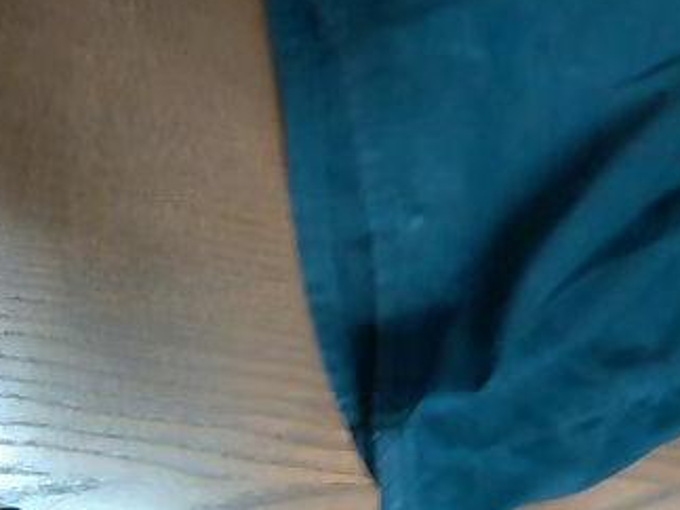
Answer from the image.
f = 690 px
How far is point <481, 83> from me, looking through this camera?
0.278 metres.
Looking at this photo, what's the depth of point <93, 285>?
0.235 metres.
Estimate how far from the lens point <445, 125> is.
0.275 metres.
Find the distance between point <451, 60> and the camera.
0.272 metres.
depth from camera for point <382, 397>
0.277 metres.
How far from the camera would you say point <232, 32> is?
0.245 metres.
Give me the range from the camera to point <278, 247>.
0.259 metres.
